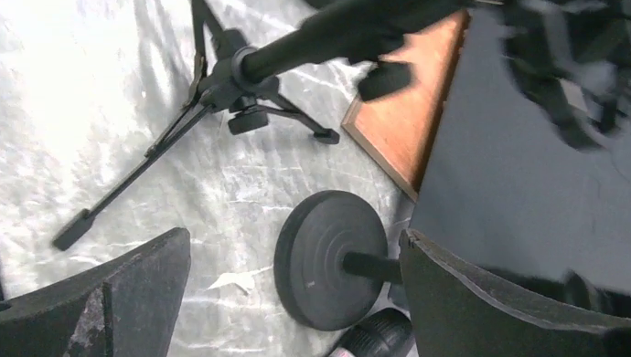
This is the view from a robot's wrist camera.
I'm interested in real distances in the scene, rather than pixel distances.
Query: how far apart the spot at pixel <229, 36> and the spot at pixel <434, 111>
Result: about 25.2cm
Query: What is the true 3D distance from the spot at pixel <458, 137> to the spot at pixel <353, 11>?
Result: about 25.1cm
Query: Find the distance between the spot at pixel <434, 111> and the camera.
Result: about 39.2cm
Query: What's the camera depth reading for the spot at pixel <353, 11>?
Result: about 13.2cm
Query: closest to cam between the spot at pixel <554, 36> and the spot at pixel <131, 54>?
Result: the spot at pixel <554, 36>
Query: At what distance from the camera does the spot at pixel <109, 288> appear?
Result: about 8.9cm
Query: How far off is the spot at pixel <229, 36> from whoever took this picture?
Result: about 19.8cm
